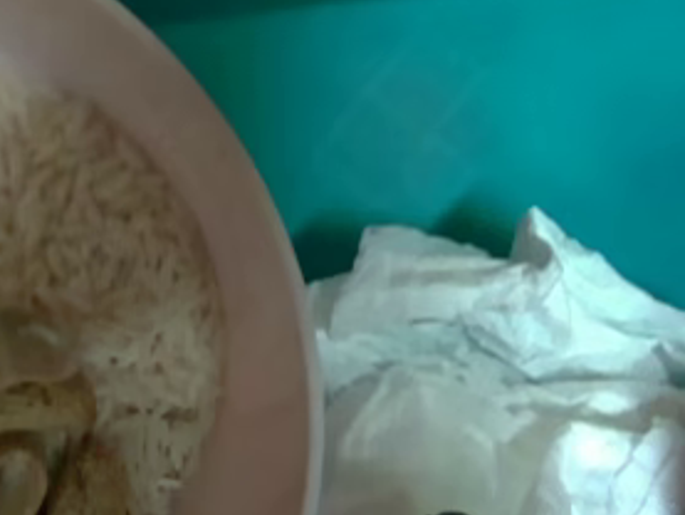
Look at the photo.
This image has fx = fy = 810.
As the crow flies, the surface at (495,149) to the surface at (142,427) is 71 millimetres.
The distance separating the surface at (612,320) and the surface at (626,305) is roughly 3 millimetres.
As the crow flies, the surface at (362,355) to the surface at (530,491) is 28 millimetres.
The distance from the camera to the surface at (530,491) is 113 millimetres.
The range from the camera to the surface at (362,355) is 112 millimetres.
